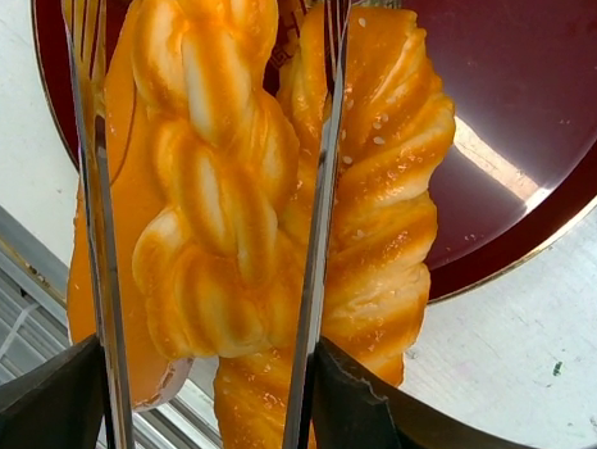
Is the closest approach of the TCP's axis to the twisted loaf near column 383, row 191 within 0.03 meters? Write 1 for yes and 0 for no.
0
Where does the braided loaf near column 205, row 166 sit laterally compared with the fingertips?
Close to 0.004 meters left.
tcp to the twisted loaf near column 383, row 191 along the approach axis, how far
The twisted loaf near column 383, row 191: 0.083 meters.
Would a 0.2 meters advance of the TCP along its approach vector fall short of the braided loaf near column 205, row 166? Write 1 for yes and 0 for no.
0
